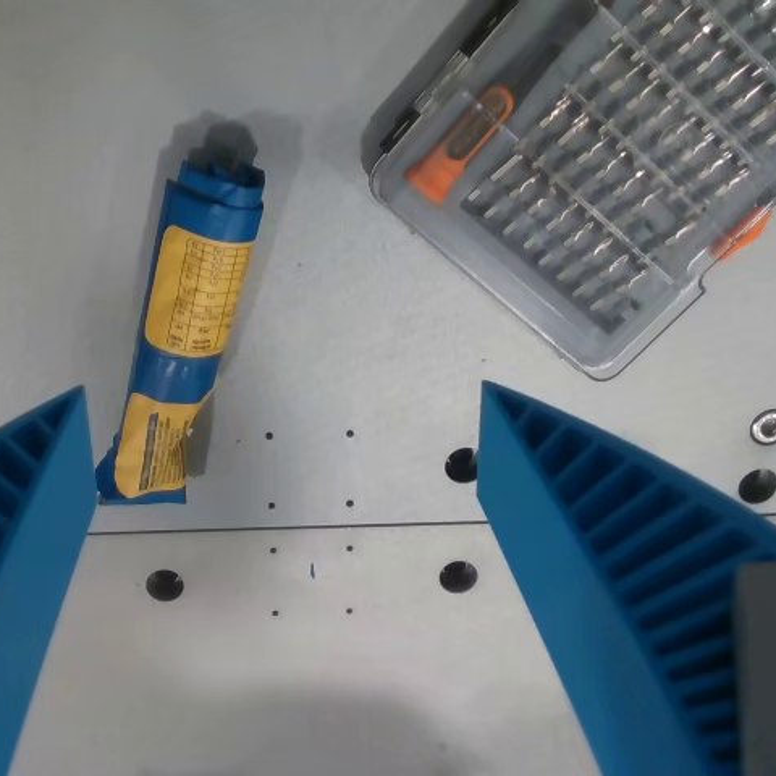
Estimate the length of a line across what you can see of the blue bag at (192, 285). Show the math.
Real size ~ 14.9 cm
Edges: (140, 501), (227, 146)
Apparent size = sqrt((227 - 140)**2 + (501 - 146)**2) = 366 px
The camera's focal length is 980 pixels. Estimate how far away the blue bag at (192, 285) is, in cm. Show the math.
Distance = focal length * real size / apparent size = 980 * 14.9 / 366 = 39.9 cm
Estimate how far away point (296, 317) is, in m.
0.410
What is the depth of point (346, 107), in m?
0.373
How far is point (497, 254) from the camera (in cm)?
38.5
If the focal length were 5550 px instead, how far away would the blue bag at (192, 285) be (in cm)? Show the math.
Distance = focal length * real size / apparent size = 5550 * 14.9 / 366 = 225.9 cm
